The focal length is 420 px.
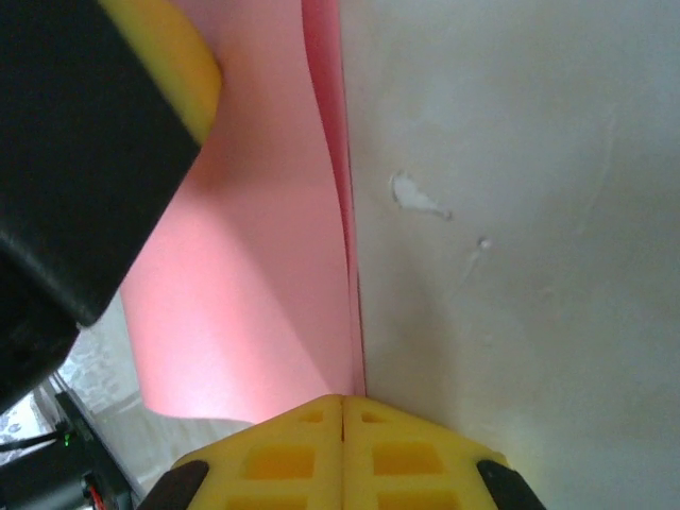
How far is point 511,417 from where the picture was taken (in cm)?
6.7

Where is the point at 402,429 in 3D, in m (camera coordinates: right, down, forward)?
(0.011, 0.030, 0.073)

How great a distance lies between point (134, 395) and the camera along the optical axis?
234 mm

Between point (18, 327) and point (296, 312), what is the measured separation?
54mm

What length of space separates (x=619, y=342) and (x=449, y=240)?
0.089 ft

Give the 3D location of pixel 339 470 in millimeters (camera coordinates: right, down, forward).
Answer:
(0, 31, 62)

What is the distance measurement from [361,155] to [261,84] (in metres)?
0.032

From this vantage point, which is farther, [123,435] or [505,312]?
[123,435]

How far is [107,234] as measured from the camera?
66mm

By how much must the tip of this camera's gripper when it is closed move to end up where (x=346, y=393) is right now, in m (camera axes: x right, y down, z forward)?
(0.001, -0.005, 0.001)

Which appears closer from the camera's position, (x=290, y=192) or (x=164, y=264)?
(x=290, y=192)

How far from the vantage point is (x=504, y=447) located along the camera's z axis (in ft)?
0.229

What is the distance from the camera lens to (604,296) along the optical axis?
0.054 metres

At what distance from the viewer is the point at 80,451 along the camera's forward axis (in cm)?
36.1

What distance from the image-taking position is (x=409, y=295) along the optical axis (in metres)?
0.077

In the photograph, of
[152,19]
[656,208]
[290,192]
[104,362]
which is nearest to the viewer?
[656,208]

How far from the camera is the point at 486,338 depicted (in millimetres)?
67

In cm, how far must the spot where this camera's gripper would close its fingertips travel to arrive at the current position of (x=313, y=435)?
2.3

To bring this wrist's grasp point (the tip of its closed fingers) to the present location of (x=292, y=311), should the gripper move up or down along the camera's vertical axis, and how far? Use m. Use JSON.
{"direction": "up", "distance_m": 0.023}

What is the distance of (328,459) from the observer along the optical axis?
6.4 cm

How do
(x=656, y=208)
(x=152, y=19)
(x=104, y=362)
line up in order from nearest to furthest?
(x=656, y=208) < (x=152, y=19) < (x=104, y=362)

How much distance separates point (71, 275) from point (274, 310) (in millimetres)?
51

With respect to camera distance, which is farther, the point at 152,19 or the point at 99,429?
the point at 99,429

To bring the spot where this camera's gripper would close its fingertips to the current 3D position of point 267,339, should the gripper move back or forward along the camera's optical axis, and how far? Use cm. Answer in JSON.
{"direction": "forward", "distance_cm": 1.8}

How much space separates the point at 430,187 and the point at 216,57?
0.063 metres

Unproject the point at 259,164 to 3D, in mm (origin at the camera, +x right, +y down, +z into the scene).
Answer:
(-19, -22, 97)

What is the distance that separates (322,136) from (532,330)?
5.2cm
